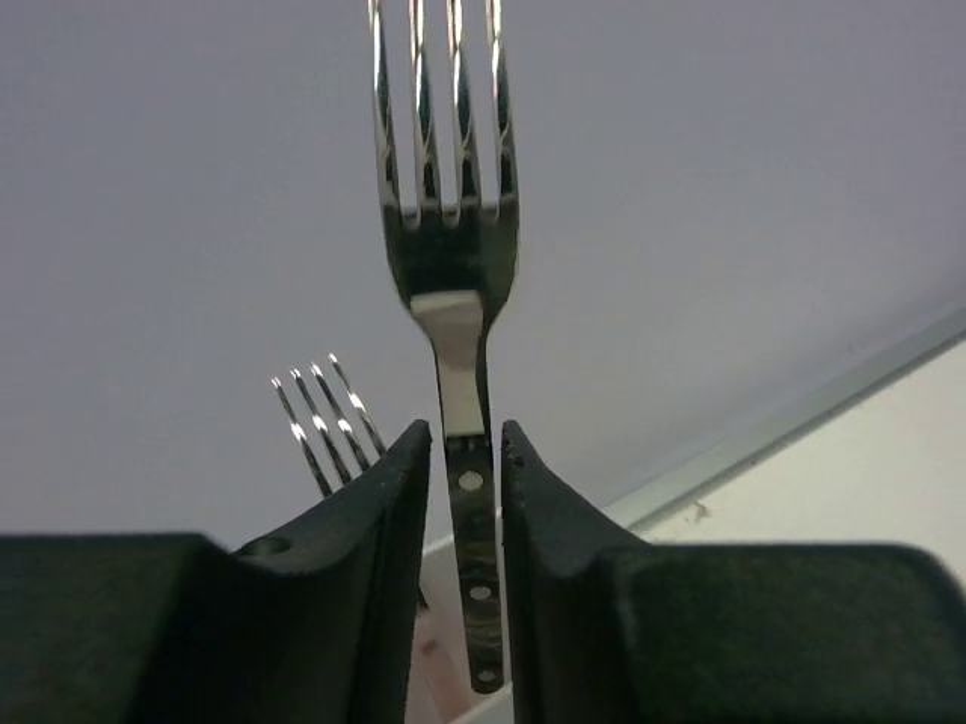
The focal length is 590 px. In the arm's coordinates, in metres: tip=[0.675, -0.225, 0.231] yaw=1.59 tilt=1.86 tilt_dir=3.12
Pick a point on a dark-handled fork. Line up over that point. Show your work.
Dark-handled fork: pixel (450, 252)
Going straight down, the gripper lands at: (460, 463)
Gap right in the picture ≈ 0.005 m
Gap up in the picture ≈ 0.000 m
Picture right, in the arm's axes = (cos(yaw), sin(yaw)) = (cos(1.59), sin(1.59)) = (-0.019, 1.000)
Picture up, in the arm's axes = (-sin(yaw), cos(yaw)) = (-1.000, -0.019)
Move = gap right × picture right + gap up × picture up = 0.005 × (-0.019, 1.000) + 0.000 × (-1.000, -0.019) = (0.000, 0.005) m
Target = tip + move = (0.675, -0.225) + (0.000, 0.005) = (0.675, -0.220) m
Length of the move = √(0.000² + 0.005²) = 0.005 m
Lined up already (within 0.02 m)? 0.005 < 0.02, so yes
